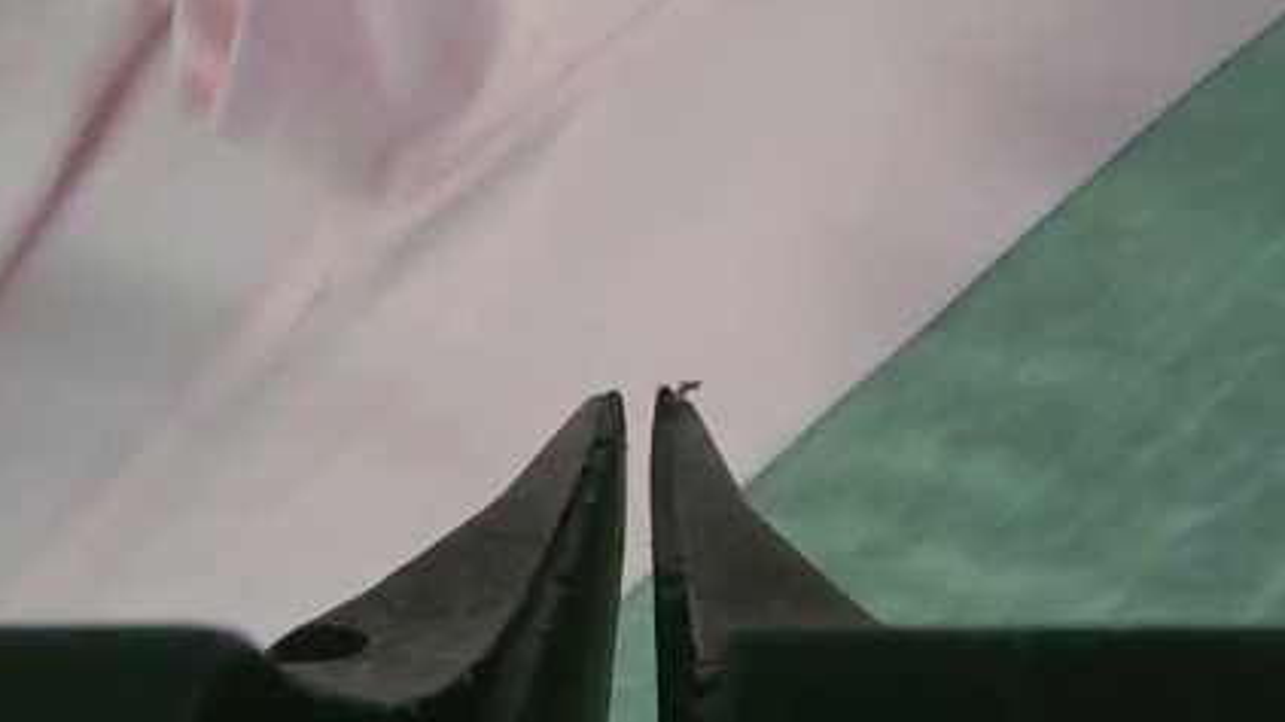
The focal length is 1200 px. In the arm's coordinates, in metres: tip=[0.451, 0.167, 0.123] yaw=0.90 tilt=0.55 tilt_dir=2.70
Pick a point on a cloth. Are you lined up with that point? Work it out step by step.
Cloth: at (936, 31)
Spot straight below the gripper: (729, 194)
Offset right in the picture ≈ 0.039 m
Offset up in the picture ≈ 0.034 m
Picture right, in the arm's axes = (cos(yaw), sin(yaw)) = (cos(0.90), sin(0.90)) = (0.622, 0.783)
Picture up, in the arm's axes = (-sin(yaw), cos(yaw)) = (-0.783, 0.622)
Move = offset right * picture right + offset up * picture up = 0.039 * (0.622, 0.783) + 0.034 * (-0.783, 0.622) = (-0.002, 0.052) m
Goal = tip + move = (0.451, 0.167) + (-0.002, 0.052) = (0.449, 0.219) m
Distance to move = sqrt((-0.002)^2 + 0.052^2) = 0.052 m
Lined up (within 0.02 m)? 0.052 >= 0.02, so no
